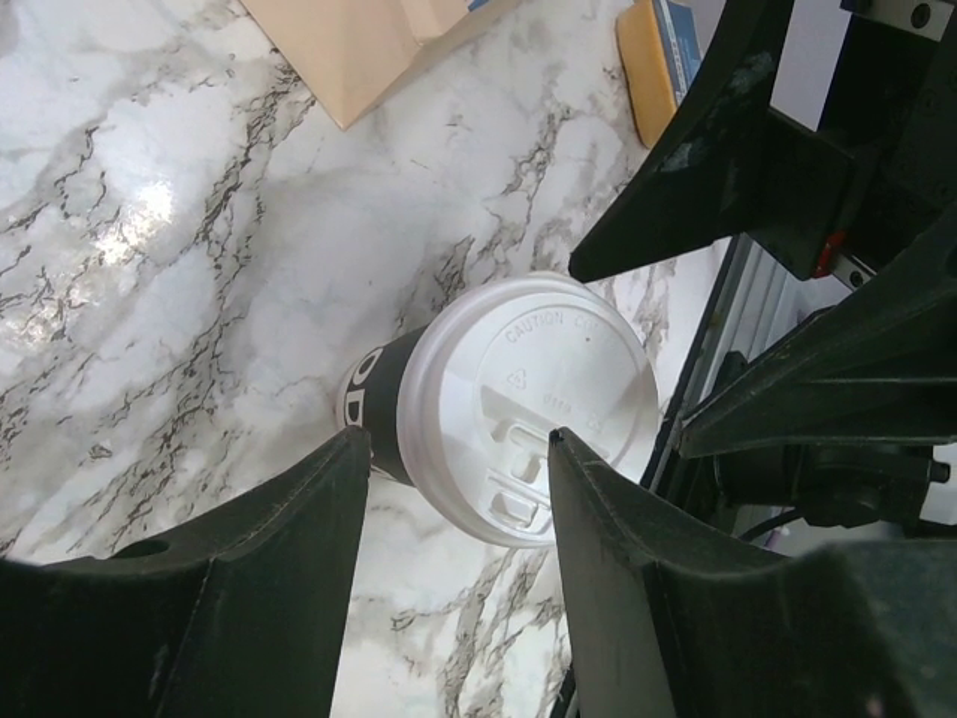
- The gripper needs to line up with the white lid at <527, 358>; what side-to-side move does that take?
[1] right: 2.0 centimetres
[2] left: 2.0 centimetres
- [1]
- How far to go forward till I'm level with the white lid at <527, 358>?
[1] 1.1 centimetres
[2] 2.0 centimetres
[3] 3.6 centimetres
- [3]
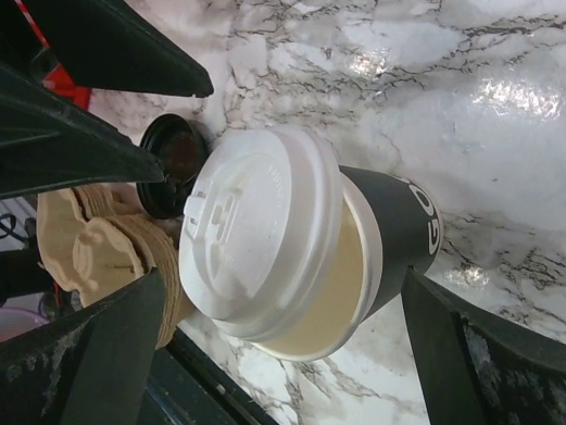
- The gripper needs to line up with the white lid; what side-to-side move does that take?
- left: 0.6 centimetres
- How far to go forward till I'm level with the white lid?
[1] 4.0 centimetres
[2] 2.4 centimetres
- [2]
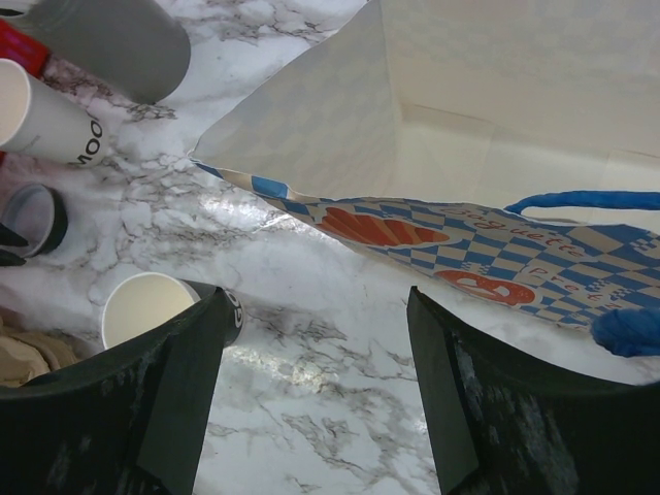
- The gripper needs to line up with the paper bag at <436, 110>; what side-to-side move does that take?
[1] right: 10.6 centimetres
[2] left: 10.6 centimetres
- [1]
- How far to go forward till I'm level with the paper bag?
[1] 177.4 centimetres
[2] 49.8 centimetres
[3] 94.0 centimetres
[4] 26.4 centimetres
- [4]
